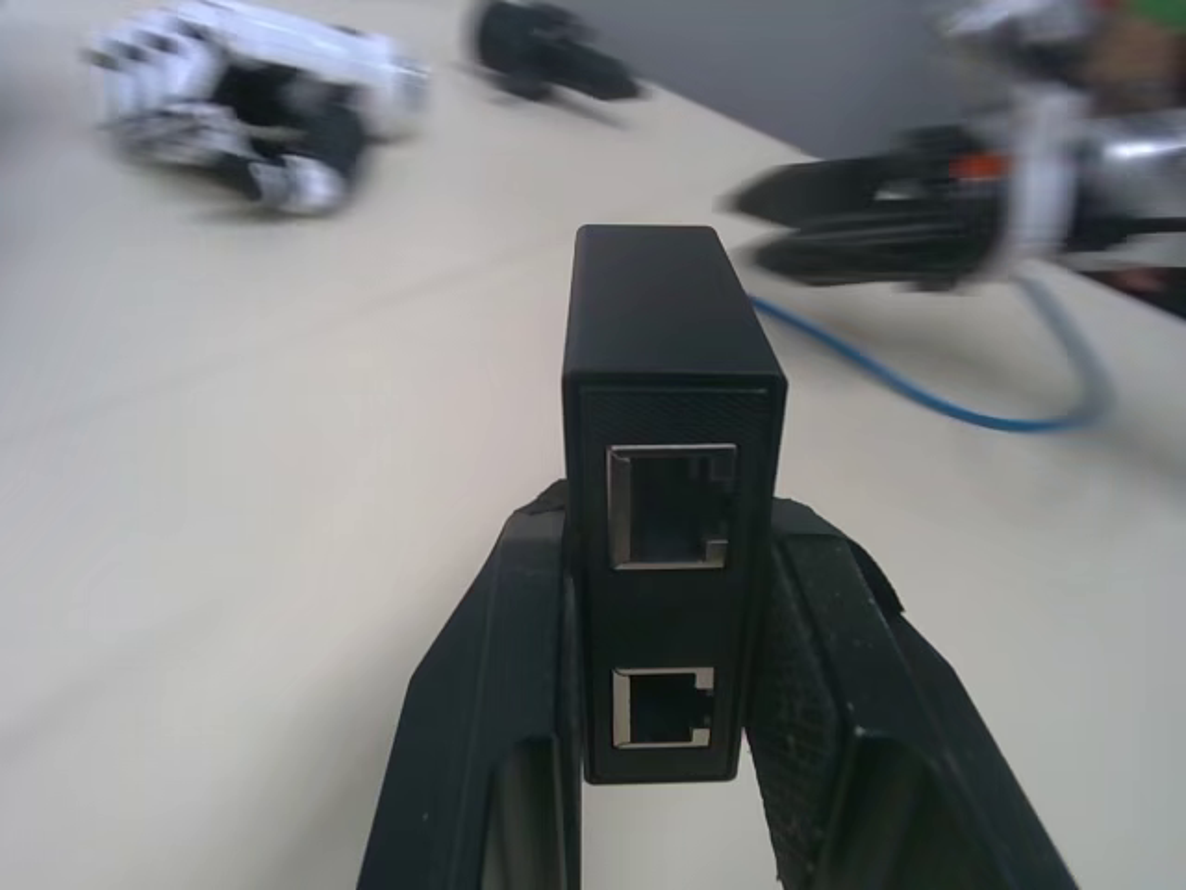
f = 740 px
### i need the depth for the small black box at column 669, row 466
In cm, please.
7.1

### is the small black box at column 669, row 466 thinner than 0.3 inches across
no

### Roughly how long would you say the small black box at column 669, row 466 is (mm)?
73

